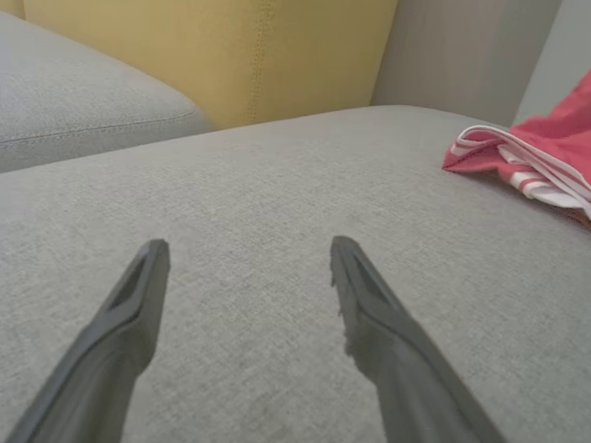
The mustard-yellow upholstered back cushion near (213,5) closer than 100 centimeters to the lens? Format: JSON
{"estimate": true}

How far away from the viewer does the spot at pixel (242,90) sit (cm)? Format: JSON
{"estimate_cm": 55.4}

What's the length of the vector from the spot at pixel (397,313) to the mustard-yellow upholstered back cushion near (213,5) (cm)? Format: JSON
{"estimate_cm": 56.9}

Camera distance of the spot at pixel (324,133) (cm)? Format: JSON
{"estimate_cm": 40.0}

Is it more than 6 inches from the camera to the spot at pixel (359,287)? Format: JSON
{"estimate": false}

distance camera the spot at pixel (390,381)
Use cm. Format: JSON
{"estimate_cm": 7.7}

